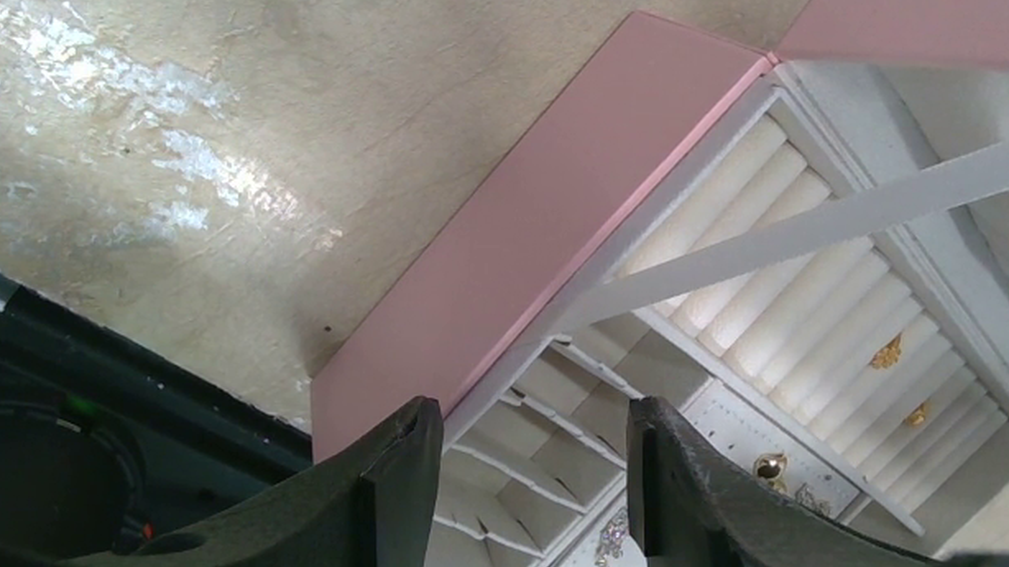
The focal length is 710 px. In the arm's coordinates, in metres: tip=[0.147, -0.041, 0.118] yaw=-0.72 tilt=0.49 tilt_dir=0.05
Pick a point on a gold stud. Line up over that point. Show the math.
Gold stud: pixel (886, 357)
Where the gripper would land: (491, 314)
Offset right in the image ≈ 0.139 m
Offset up in the image ≈ -0.045 m
Image right, in the arm's axes = (cos(yaw), sin(yaw)) = (cos(-0.72), sin(-0.72)) = (0.752, -0.659)
Image up, in the arm's axes = (-sin(yaw), cos(yaw)) = (0.659, 0.752)
Move = offset right × image right + offset up × image up = 0.139 × (0.752, -0.659) + (-0.045) × (0.659, 0.752) = (0.075, -0.125) m
New position = tip + move = (0.147, -0.041) + (0.075, -0.125) = (0.222, -0.166) m
Length of the move = √(0.075² + (-0.125)²) = 0.146 m
Lined up before the move (within 0.02 m)? 0.146 ≥ 0.02, so no
